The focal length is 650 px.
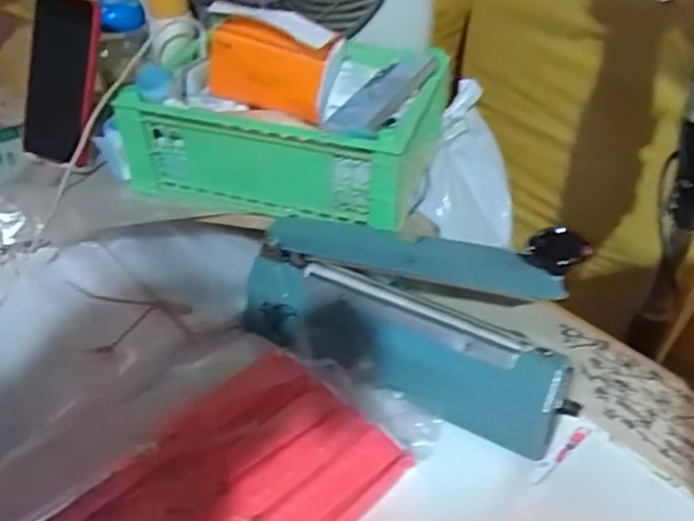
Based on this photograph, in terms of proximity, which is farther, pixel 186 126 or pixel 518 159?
pixel 518 159

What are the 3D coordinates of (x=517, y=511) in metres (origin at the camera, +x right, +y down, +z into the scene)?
(0.140, 0.206, 0.532)

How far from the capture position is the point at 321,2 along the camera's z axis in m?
0.761

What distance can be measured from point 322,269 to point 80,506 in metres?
0.278

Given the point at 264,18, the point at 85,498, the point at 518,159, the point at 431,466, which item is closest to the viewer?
the point at 85,498

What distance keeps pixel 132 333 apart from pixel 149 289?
2.46 inches

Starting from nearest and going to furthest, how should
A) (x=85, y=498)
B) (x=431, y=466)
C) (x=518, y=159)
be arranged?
(x=85, y=498)
(x=431, y=466)
(x=518, y=159)

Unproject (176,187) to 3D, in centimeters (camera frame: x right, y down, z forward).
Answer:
(-18.1, -7.7, 68.5)

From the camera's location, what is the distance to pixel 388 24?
750 millimetres

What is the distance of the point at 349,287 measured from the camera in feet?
1.956

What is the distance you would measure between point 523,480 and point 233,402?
9.92 inches

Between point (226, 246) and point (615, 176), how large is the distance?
0.530 meters

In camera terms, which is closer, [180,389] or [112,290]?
[180,389]

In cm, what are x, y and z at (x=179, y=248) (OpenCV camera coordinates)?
(-19.9, -1.4, 76.7)

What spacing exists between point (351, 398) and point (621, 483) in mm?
233

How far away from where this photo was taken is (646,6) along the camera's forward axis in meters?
0.755

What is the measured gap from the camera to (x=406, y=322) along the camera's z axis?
562 mm

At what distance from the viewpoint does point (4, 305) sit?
695mm

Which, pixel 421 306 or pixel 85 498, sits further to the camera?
pixel 421 306

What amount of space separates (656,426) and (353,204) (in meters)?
0.324

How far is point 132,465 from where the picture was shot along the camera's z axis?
0.490 m

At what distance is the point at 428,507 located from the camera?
1.733 ft

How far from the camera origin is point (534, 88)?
106.6cm
